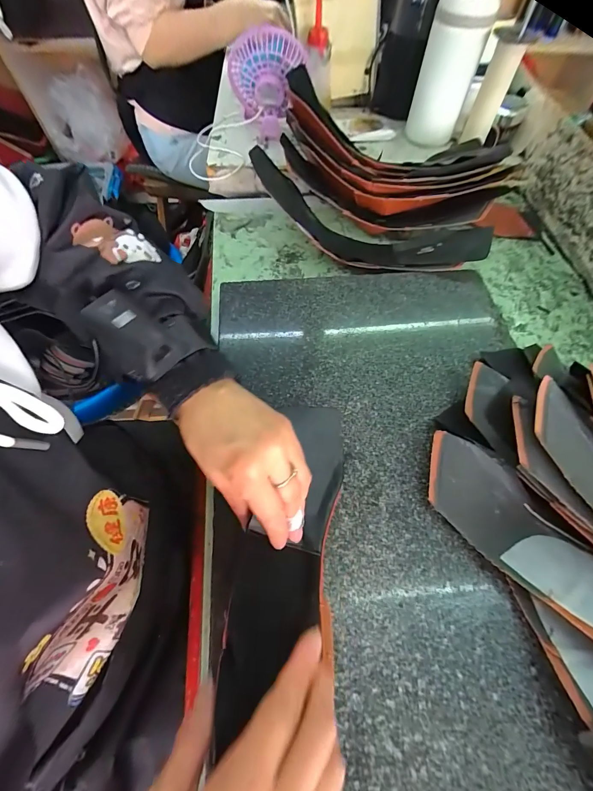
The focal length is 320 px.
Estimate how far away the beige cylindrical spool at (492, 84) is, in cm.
49.9
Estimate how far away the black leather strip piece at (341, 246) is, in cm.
43.8
